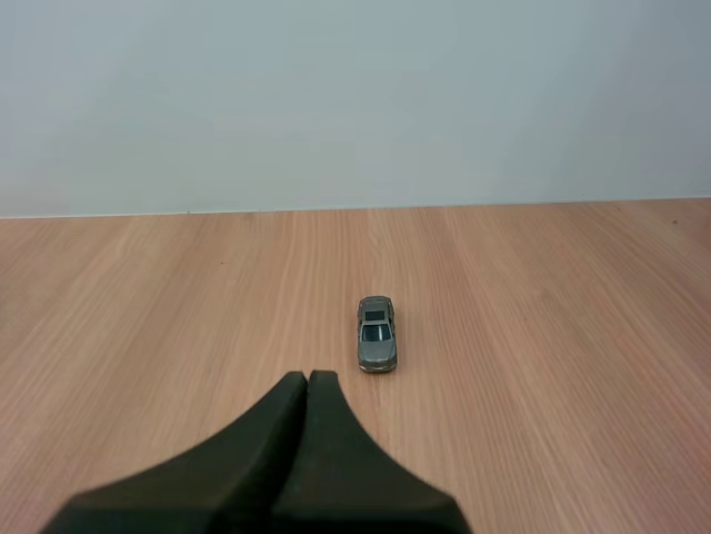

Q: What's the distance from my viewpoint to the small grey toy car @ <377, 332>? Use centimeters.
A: 29.1 cm.
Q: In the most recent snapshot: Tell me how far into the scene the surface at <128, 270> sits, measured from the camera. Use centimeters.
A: 39.4 cm.
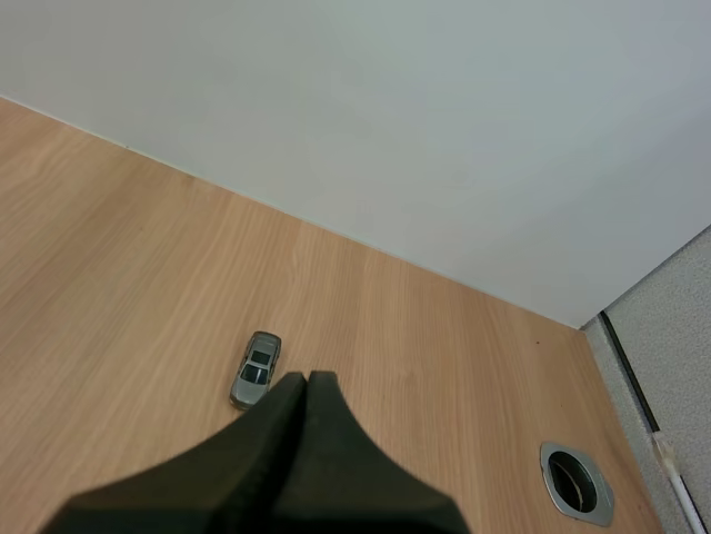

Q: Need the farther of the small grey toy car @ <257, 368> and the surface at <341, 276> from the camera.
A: The surface at <341, 276>.
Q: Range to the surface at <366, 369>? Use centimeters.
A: 39.4 cm.
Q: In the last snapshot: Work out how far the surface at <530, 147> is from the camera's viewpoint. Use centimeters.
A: 41.8 cm.
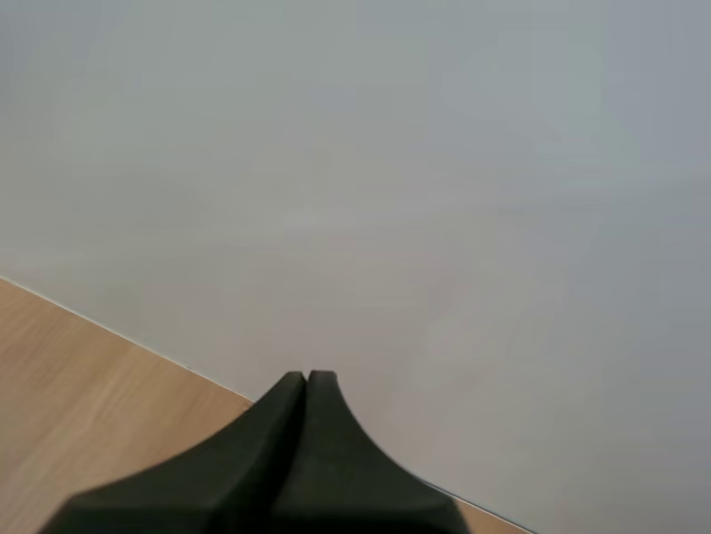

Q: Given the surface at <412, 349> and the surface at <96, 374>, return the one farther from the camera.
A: The surface at <96, 374>.
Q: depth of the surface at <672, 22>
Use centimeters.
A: 13.9 cm.
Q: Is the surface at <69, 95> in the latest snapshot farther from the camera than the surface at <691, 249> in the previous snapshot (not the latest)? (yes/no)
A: No.
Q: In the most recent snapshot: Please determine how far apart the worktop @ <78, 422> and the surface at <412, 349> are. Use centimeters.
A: 30.0 cm.
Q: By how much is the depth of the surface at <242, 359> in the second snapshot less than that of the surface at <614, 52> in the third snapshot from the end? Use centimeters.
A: 6.4 cm.
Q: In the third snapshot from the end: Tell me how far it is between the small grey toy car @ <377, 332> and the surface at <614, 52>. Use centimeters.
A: 35.2 cm.
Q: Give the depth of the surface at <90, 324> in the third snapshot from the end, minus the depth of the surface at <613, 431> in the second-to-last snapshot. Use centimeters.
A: -14.6 cm.
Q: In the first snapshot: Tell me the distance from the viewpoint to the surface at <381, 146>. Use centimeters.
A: 44.6 cm.
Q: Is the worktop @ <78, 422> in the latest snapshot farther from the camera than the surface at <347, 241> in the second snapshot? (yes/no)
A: No.
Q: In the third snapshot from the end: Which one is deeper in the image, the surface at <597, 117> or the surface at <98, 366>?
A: The surface at <597, 117>.
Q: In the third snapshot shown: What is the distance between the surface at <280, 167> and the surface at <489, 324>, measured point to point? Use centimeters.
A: 14.7 cm.
